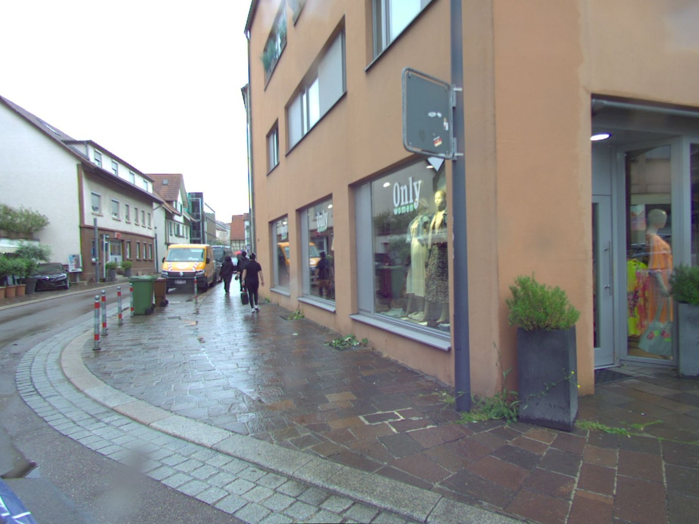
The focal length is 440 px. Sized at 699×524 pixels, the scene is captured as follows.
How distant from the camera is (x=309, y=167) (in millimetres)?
9719

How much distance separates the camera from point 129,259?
112 feet

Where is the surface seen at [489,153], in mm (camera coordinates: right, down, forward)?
(1293, -973, 4086)

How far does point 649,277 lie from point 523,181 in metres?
3.54

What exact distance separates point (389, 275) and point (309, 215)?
11.0 ft

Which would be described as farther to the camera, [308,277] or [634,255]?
[308,277]

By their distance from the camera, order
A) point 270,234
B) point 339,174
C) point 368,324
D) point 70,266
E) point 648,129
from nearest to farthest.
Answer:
point 648,129 → point 368,324 → point 339,174 → point 270,234 → point 70,266

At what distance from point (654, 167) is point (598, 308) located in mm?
2135

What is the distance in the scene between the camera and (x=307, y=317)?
410 inches

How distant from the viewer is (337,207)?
8.06m

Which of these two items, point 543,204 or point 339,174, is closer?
point 543,204

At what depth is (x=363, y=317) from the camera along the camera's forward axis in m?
7.40

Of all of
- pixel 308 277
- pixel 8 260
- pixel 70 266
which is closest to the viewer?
pixel 308 277

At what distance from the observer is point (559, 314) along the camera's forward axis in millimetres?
3581

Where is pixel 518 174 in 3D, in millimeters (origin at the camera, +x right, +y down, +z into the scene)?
(1531, -775, 4023)

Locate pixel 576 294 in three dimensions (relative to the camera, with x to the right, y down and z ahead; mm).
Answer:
(1962, 276, 3872)

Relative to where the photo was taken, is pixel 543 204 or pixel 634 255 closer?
pixel 543 204

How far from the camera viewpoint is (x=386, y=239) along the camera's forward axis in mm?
7879

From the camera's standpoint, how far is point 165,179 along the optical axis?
2009 inches

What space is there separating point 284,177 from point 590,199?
901 centimetres

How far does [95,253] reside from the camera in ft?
91.2

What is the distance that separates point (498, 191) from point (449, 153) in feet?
2.02

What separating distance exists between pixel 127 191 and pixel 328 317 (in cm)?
2935
